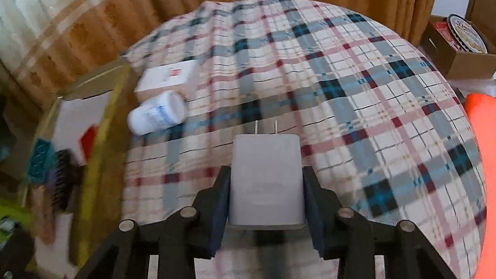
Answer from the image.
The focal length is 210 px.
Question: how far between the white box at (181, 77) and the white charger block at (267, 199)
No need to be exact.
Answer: 17 centimetres.

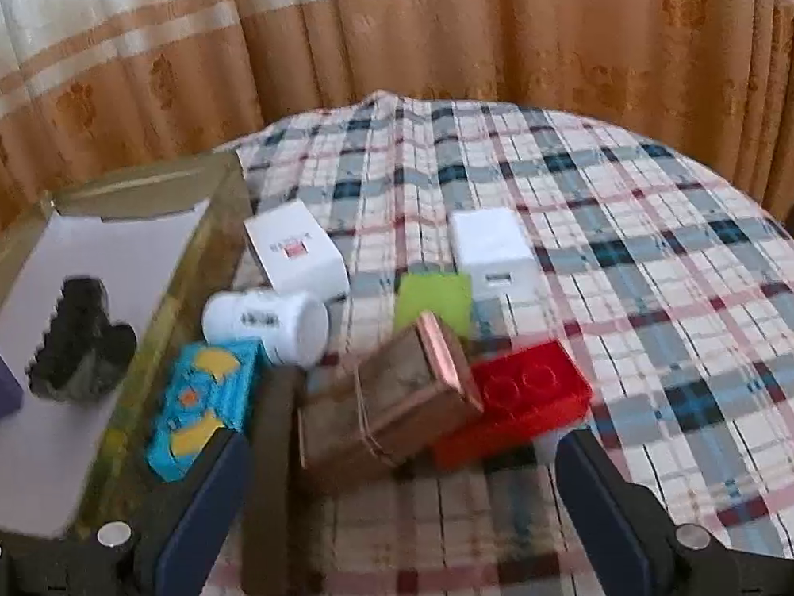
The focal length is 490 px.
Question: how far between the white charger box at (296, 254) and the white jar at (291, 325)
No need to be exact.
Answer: 6 centimetres.

